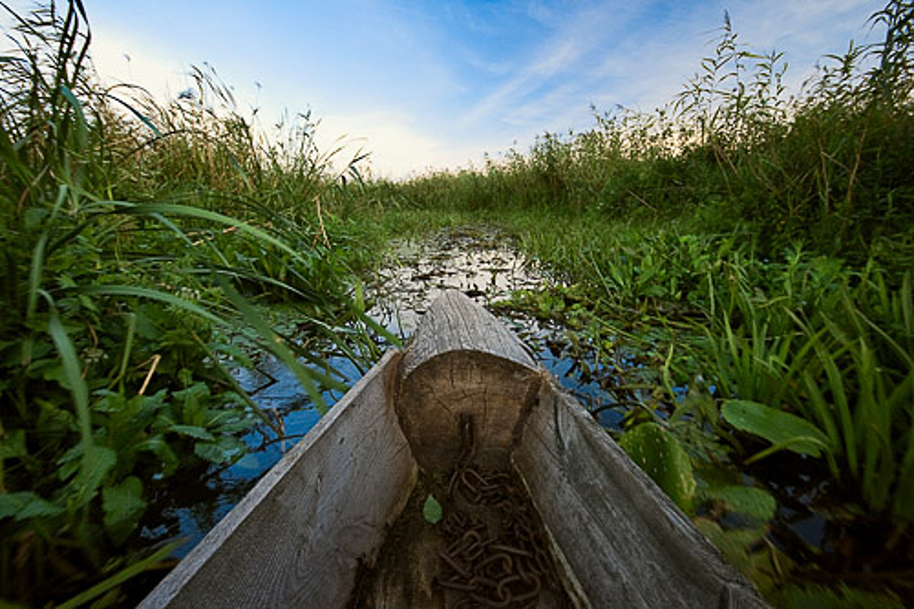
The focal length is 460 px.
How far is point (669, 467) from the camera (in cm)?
61.6
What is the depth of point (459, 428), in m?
0.748
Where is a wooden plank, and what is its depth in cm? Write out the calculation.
Position in the image: (306, 512)
Edges: (141, 604), (397, 425)
Size in the image = sqrt((397 - 141)^2 + (604 - 425)^2) = 312 px
Real size ≈ 37.1 cm
Depth = focal length * real size / size in the image = 460 * 37.1 / 312 = 54.7 cm
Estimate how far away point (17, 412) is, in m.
0.618
